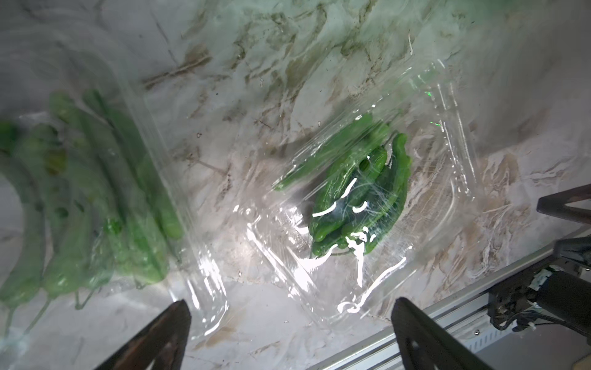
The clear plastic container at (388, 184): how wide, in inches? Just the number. 9.9
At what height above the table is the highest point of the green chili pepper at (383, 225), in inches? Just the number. 0.8
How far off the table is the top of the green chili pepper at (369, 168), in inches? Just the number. 0.7
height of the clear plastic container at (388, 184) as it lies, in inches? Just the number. 0.9
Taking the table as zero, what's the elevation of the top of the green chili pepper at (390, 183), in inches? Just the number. 0.9
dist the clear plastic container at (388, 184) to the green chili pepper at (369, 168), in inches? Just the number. 1.0
